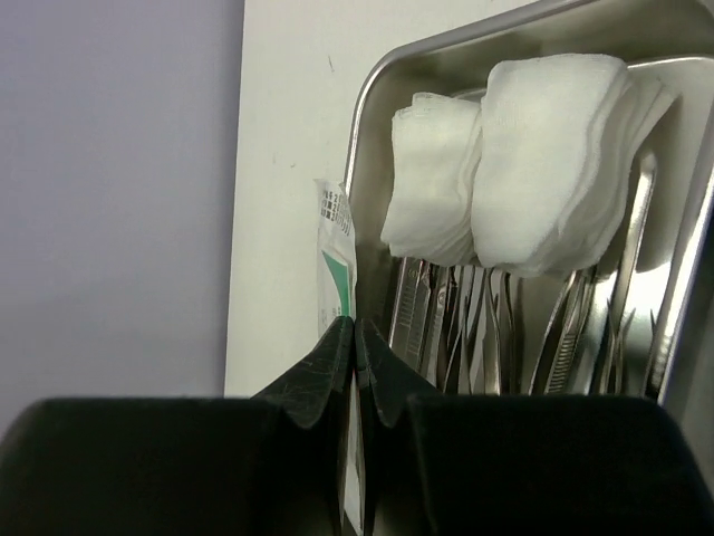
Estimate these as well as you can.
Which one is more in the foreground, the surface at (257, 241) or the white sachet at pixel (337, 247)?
the white sachet at pixel (337, 247)

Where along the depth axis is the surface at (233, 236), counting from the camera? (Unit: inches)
18.7 in

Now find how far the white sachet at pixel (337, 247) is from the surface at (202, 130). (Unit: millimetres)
428 mm

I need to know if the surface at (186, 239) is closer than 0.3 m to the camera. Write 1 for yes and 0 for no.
0

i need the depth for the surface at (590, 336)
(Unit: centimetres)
16.0 cm

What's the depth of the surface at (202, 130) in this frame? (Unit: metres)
0.507 m

